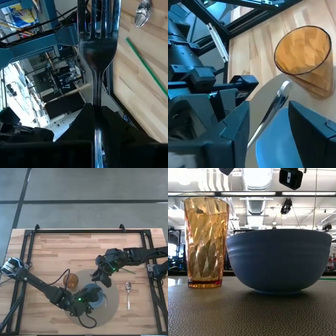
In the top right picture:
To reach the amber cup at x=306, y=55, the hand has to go right.
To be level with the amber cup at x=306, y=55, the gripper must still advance 18.6 centimetres.
